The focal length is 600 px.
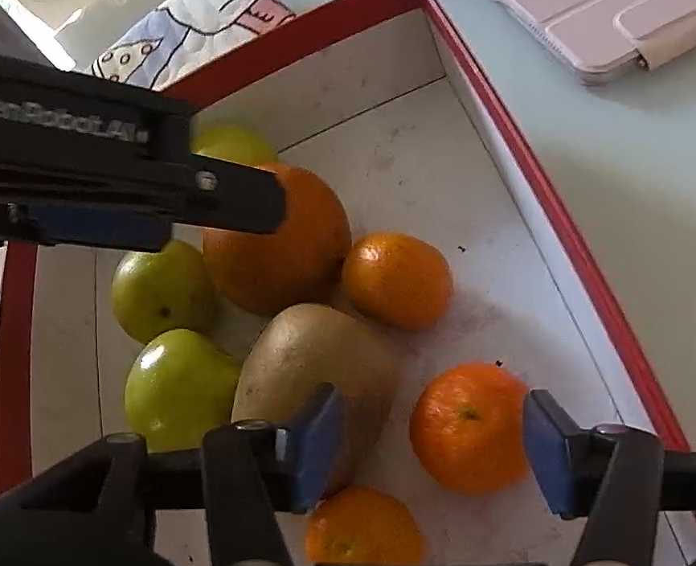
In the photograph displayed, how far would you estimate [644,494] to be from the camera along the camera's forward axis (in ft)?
0.228

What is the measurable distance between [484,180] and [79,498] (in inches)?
8.01

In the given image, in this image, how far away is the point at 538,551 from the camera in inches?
6.81

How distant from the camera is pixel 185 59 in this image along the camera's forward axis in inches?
13.91

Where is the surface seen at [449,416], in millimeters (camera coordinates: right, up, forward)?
(30, -40, 174)

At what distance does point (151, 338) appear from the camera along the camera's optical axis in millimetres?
238

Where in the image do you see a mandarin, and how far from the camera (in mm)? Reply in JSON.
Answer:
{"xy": [468, 428], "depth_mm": 171}

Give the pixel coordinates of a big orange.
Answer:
(279, 241)

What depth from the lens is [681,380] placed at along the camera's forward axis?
195 mm

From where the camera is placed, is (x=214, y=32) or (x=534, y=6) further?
(x=214, y=32)

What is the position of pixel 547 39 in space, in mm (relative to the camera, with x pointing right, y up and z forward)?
(99, 124, 275)

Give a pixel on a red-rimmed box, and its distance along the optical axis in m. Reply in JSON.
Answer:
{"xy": [511, 143], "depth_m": 0.176}

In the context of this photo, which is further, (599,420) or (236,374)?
(236,374)

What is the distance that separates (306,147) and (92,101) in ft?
0.615

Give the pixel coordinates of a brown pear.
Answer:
[313, 379]

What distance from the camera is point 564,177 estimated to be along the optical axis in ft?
0.823

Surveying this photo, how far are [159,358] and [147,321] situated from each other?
31 mm

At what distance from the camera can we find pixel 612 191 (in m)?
0.238

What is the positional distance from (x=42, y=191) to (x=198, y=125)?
15.3 cm

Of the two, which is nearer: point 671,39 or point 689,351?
point 689,351

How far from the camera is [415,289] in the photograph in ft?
0.661
